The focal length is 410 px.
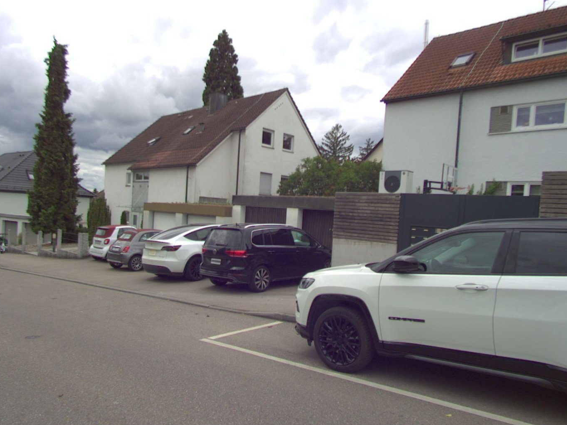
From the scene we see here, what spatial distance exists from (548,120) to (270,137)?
16.8m

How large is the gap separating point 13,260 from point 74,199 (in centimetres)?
852

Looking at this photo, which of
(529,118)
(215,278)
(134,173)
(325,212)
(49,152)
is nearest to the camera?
(215,278)

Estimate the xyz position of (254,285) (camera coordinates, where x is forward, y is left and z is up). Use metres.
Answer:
(9.87, 0.69, -1.71)

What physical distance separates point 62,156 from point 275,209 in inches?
667

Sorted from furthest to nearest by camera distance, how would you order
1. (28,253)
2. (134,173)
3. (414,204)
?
(134,173)
(28,253)
(414,204)

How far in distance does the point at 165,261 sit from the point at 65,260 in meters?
9.72

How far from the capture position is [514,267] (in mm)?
3649

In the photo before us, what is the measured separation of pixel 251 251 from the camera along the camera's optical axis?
32.2 feet

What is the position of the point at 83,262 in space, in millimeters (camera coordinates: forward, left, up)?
(17528, 8759, -2110)

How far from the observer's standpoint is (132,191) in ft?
90.8

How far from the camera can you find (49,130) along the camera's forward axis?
24.8 meters

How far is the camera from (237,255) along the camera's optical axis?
9.66 m

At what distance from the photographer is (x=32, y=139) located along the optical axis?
2523cm

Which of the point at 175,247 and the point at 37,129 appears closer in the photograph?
the point at 175,247

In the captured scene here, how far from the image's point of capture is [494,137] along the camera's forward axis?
1625 cm

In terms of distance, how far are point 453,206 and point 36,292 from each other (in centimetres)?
979

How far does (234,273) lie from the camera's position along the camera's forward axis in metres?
9.55

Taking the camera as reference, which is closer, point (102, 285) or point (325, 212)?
point (102, 285)

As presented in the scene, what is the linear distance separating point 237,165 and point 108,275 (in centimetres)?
1214

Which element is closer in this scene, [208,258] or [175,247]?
[208,258]

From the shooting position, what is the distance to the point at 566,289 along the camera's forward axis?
11.1ft

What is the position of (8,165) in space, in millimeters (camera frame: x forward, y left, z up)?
(44938, 31249, 5208)
